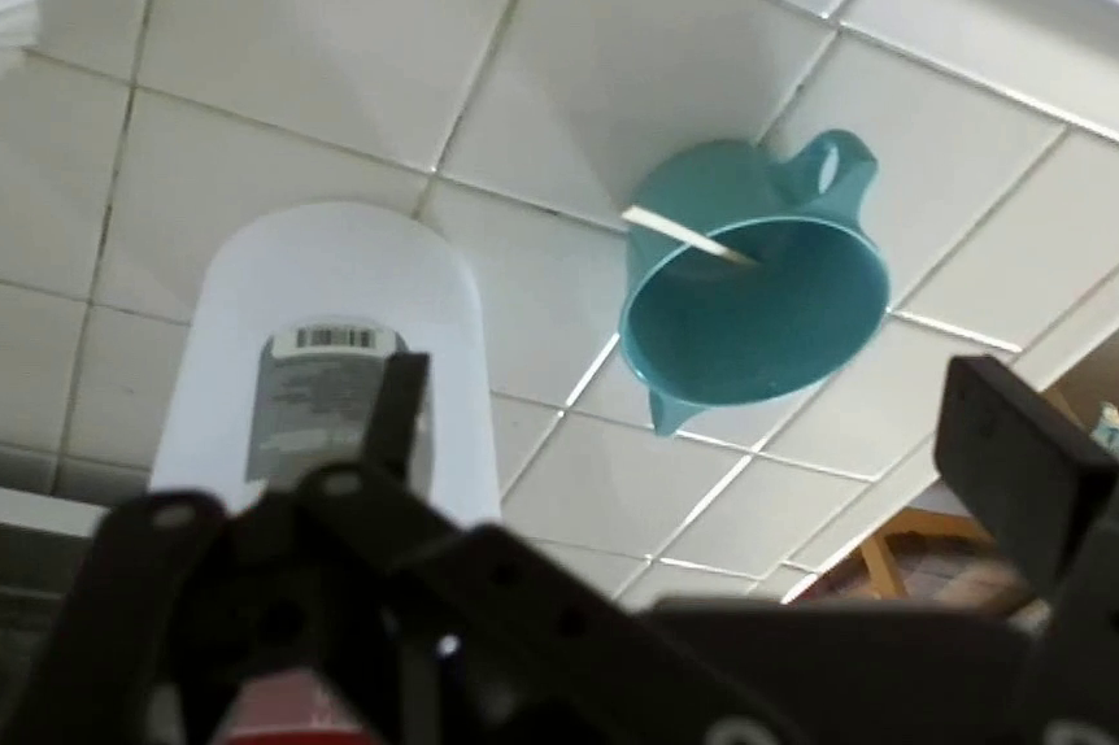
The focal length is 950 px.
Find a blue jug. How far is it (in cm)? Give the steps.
Pixel: (767, 323)
Edges: (735, 140), (764, 401)
Apparent size = sqrt((764 - 735)**2 + (401 - 140)**2) = 263 px
Real size ~ 10.2 cm
Distance from the camera = focal length * real size / apparent size = 950 * 10.2 / 263 = 36.8 cm
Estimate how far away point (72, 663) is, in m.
0.09
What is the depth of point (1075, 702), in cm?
7.2
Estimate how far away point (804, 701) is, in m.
0.08
